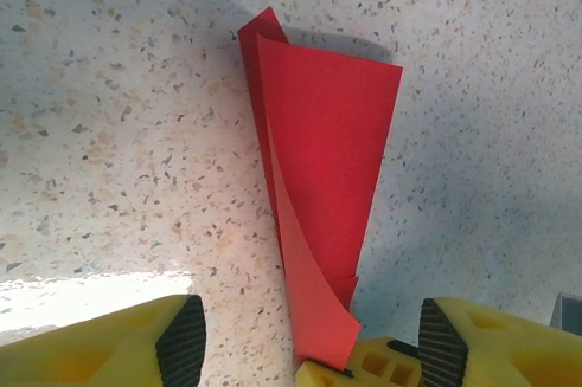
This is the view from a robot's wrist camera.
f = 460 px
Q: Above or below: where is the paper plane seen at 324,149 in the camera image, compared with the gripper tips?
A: above
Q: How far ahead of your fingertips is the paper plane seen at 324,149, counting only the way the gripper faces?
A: roughly 3.8 in
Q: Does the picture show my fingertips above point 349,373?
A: yes
